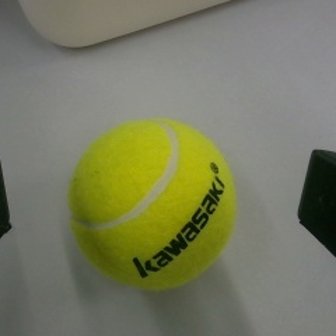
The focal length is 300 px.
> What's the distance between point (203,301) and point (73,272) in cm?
Around 6.2 cm
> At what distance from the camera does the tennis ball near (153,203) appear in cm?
Around 9.4 cm
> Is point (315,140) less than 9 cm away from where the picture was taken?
No
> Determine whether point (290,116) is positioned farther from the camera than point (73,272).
Yes
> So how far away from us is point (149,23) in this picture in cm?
Around 19.4 cm
